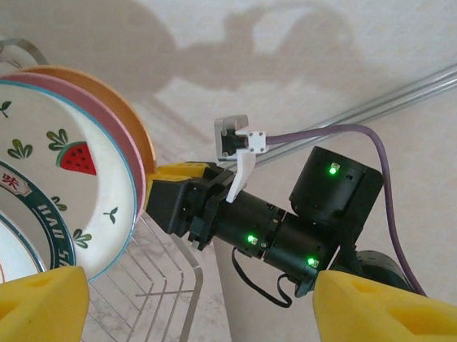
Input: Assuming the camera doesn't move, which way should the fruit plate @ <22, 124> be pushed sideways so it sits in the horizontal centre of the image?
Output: right
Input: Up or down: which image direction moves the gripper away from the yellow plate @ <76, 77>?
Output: down
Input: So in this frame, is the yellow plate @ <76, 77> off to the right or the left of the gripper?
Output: left
